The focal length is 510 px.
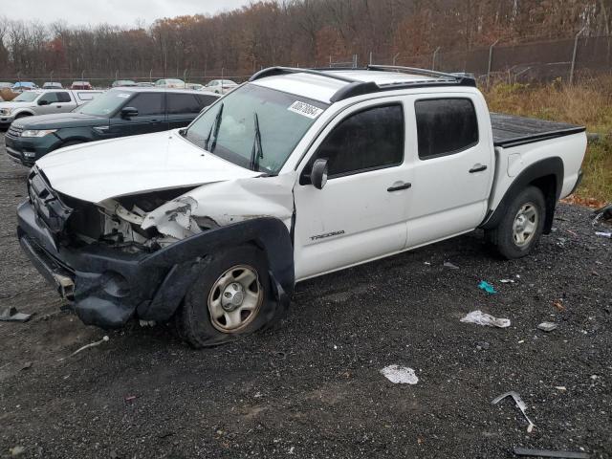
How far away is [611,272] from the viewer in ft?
17.9

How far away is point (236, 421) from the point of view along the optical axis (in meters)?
2.97

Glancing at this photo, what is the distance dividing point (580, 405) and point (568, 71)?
53.9 ft

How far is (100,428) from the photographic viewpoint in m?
2.87

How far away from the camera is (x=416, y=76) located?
17.0ft

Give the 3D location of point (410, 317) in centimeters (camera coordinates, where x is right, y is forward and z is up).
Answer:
(88, 429, -74)

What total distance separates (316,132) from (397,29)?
4986 centimetres

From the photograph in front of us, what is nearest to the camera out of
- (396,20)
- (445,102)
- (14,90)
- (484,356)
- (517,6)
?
(484,356)

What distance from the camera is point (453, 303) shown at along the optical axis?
4.61 metres

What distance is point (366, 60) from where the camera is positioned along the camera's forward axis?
43.2 m

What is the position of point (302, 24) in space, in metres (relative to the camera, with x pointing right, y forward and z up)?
(-0.48, 72.56, 29.25)

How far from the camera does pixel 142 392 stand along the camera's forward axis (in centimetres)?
318

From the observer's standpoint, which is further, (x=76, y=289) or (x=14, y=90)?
(x=14, y=90)

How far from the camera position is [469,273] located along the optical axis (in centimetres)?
531

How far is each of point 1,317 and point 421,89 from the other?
12.9ft

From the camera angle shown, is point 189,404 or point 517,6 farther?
point 517,6

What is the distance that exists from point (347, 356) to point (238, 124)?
207 cm

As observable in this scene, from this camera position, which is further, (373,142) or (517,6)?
(517,6)

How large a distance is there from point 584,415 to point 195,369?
249 centimetres

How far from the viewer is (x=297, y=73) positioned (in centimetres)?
468

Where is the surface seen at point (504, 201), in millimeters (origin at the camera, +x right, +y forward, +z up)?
(2006, 5145, 285)

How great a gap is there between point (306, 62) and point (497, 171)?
58078mm

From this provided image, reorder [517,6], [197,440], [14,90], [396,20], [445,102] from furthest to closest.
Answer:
[396,20] > [14,90] > [517,6] > [445,102] > [197,440]
